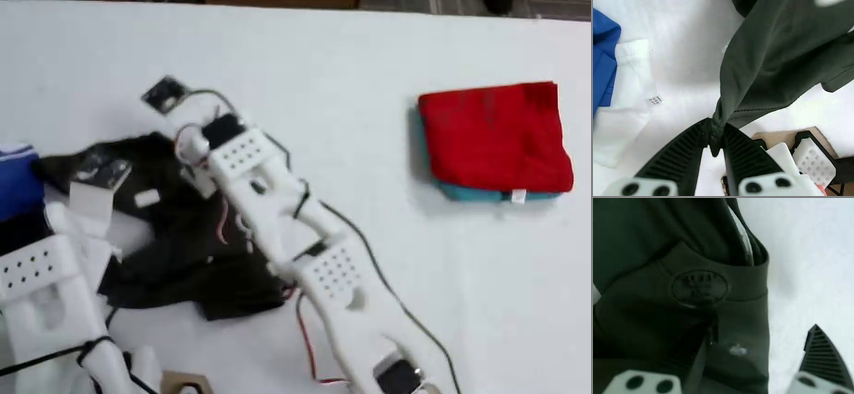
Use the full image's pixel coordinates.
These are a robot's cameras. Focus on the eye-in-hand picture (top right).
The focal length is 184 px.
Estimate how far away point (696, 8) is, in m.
0.156
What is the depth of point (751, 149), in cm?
9.9
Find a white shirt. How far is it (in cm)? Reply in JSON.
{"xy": [627, 98], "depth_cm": 17.1}
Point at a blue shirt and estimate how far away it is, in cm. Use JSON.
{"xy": [603, 45], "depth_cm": 15.6}
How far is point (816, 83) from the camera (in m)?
0.170
